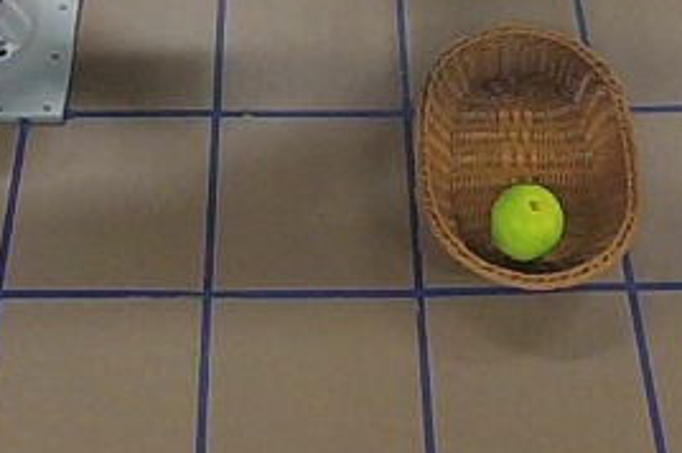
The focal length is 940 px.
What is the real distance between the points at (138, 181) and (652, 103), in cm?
64.9
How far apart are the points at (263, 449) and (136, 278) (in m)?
0.243
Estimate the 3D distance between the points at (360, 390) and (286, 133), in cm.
33.3
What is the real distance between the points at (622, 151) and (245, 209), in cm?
44.1
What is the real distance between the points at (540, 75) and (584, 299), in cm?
29.2
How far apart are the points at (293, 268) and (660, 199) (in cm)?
44.2
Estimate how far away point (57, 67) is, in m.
1.202
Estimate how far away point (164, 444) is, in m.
0.979
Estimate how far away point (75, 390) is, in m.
1.009
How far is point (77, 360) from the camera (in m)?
1.029
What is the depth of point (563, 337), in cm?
103.2
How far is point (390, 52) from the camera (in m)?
1.225
